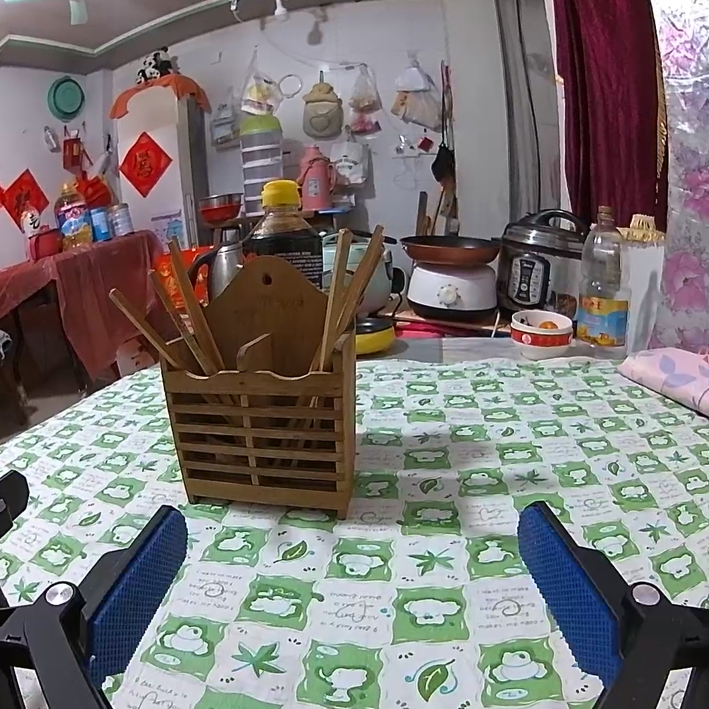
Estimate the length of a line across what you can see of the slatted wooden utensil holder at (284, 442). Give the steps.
Actual span ~ 19.9 cm
Edges: (257, 259), (258, 502)
Apparent span = sqrt((258 - 257)**2 + (502 - 259)**2) = 243 px
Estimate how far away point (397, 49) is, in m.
1.817
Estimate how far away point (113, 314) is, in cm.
173.3
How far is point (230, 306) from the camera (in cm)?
33.1
